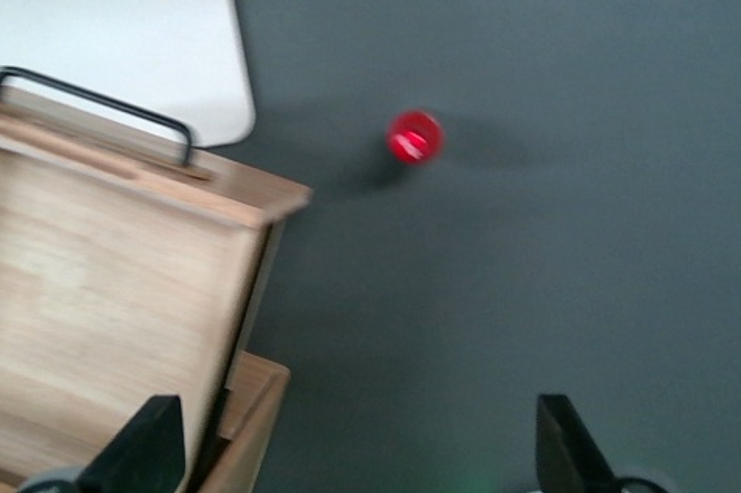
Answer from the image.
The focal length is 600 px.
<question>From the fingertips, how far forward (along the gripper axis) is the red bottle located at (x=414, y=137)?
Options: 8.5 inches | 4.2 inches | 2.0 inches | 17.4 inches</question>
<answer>17.4 inches</answer>
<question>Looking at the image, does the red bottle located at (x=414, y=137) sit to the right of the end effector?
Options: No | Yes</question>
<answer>Yes</answer>
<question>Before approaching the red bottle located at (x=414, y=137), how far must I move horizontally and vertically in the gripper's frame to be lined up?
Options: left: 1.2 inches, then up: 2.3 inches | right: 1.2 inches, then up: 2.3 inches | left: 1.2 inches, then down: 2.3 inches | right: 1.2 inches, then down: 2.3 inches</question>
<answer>right: 1.2 inches, then up: 2.3 inches</answer>
